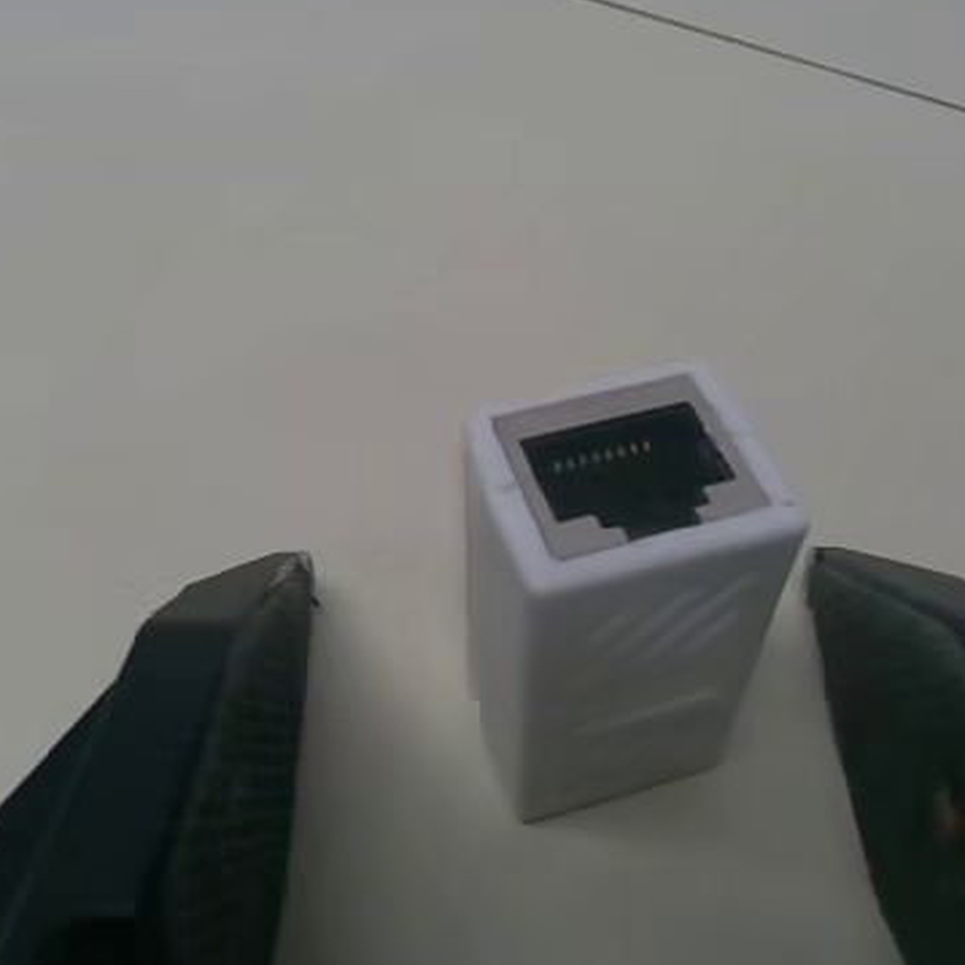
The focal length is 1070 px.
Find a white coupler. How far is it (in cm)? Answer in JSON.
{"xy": [629, 578], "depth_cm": 7.7}
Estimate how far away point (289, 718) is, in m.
0.09
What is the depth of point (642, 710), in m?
0.09
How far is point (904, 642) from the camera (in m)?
0.08
